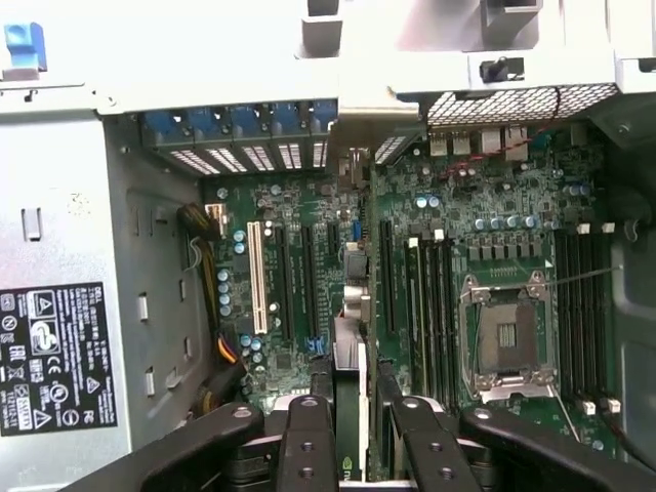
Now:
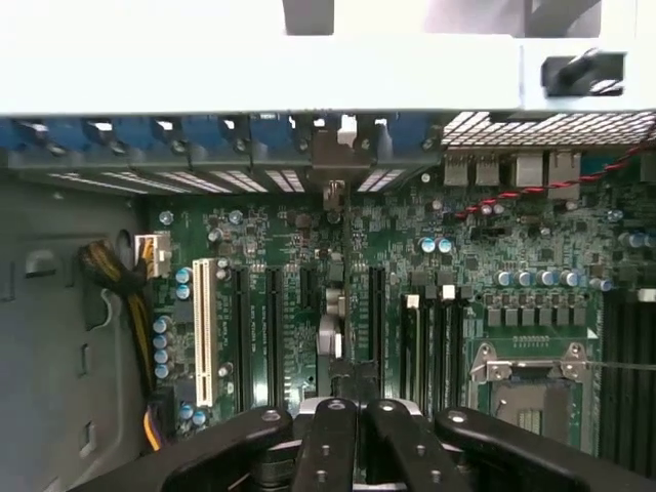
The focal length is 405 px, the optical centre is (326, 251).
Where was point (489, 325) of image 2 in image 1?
[471, 260]
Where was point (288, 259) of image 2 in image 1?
[317, 220]
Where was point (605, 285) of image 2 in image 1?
[554, 225]
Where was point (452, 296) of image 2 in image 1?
[442, 237]
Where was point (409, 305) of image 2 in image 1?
[411, 246]
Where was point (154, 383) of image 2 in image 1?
[218, 322]
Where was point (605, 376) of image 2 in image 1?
[560, 294]
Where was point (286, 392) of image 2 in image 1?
[321, 322]
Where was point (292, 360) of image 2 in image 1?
[324, 297]
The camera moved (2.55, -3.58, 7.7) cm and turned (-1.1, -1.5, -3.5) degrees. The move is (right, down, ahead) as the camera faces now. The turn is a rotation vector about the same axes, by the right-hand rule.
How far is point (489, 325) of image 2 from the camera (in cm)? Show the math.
In image 1: (471, 260)
Lens distortion: small
Without the rotation = (471, 260) rotated by (1.1, 1.5, 3.5) degrees = (482, 262)
Parallax in y = 262 - 325 = -63 px
Pixels from centre = 262 - 251 = 11 px
Depth = (focal length * move down - pixels from centre * move ahead) / parallax = (405 * (-3.58) - 11 * 7.7) / (-63) = (-1449.9 - 84.7) / (-63) = -1534.6 / (-63) = 24.4 cm
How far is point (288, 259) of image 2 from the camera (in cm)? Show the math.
In image 1: (317, 220)
Lens distortion: small
Without the rotation = (317, 220) rotated by (1.1, 1.5, 3.5) degrees = (330, 212)
Parallax in y = 212 - 259 = -47 px
Pixels from centre = 212 - 251 = -39 px
Depth = (focal length * move down - pixels from centre * move ahead) / parallax = (405 * (-3.58) - (-39) * 7.7) / (-47) = (-1449.9 - (-300.3)) / (-47) = -1149.6 / (-47) = 24.5 cm
